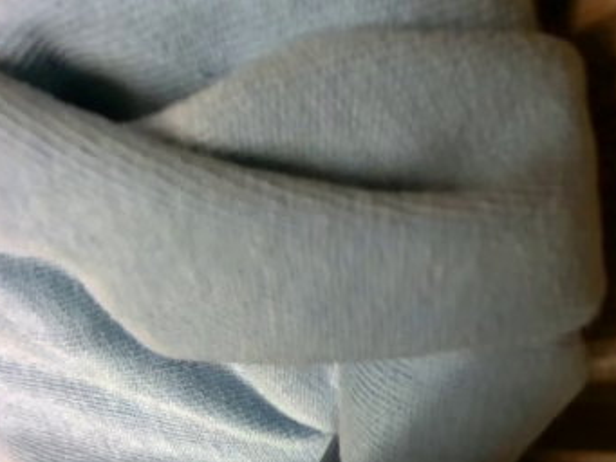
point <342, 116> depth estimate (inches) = 3
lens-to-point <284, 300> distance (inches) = 3
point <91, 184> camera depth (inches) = 3
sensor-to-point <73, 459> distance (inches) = 5
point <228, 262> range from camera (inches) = 3
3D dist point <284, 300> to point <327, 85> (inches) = 1
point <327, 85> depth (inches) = 3
